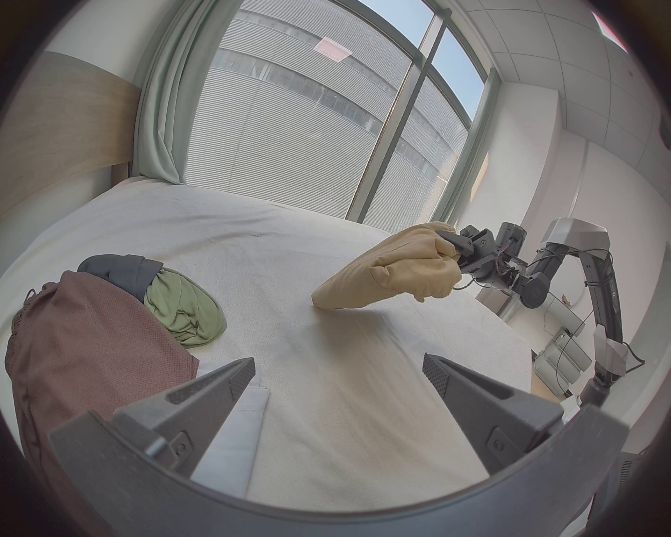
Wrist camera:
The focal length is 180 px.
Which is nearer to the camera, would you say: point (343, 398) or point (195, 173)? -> point (343, 398)
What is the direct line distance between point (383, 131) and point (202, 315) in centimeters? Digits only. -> 166.5
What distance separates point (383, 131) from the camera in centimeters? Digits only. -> 122.9
